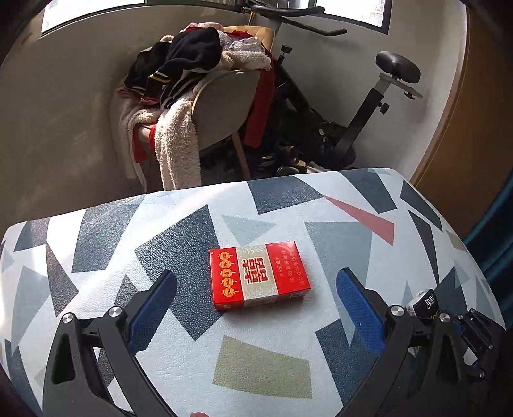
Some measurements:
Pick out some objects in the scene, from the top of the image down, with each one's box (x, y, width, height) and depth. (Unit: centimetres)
1. black exercise bike: [239, 0, 183, 170], 92.1 cm
2. chair: [137, 26, 138, 154], 52.5 cm
3. black garment: [124, 27, 98, 77], 49.7 cm
4. red garment: [243, 50, 32, 99], 72.0 cm
5. black garment: [161, 70, 44, 40], 50.2 cm
6. red garment: [133, 124, 15, 39], 64.3 cm
7. red cigarette box: [210, 241, 101, 69], 17.0 cm

